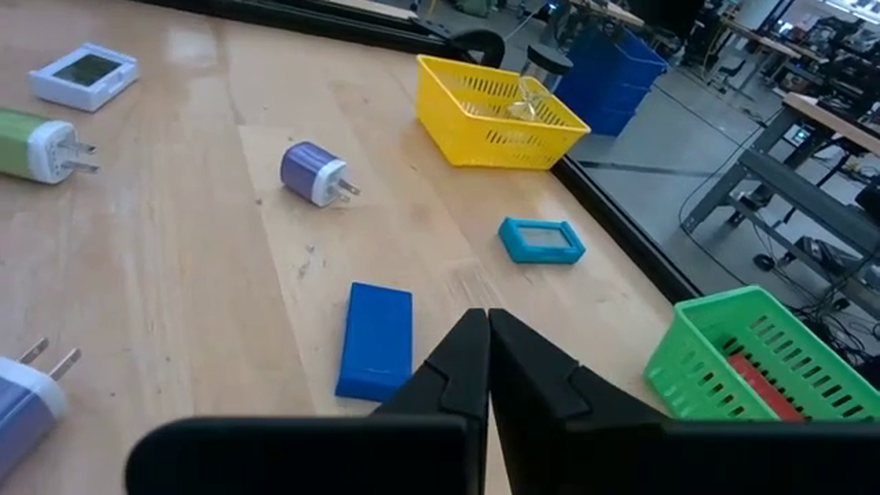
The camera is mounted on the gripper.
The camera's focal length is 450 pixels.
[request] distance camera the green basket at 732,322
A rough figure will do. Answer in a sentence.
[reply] Along the camera's viewing axis, the green basket at 732,322 is 32 cm out.
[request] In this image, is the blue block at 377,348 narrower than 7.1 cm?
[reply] Yes
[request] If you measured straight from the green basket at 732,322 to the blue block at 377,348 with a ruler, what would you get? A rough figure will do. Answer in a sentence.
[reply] In the real scene, the green basket at 732,322 and the blue block at 377,348 are separated by 26 cm, point to point.
